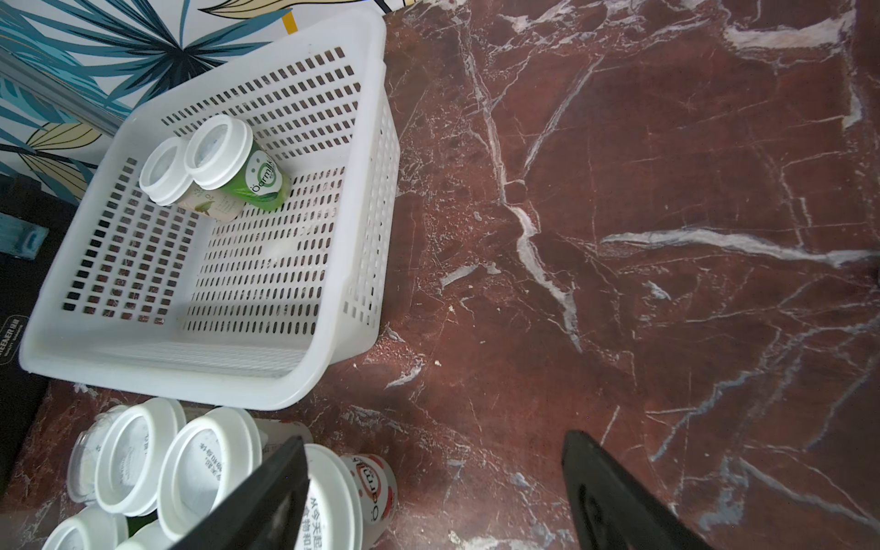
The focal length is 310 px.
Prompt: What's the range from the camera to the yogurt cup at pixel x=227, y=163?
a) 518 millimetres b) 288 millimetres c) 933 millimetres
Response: b) 288 millimetres

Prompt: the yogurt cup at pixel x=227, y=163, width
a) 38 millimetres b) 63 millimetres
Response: b) 63 millimetres

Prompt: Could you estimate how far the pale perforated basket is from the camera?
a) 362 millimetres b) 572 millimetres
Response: a) 362 millimetres

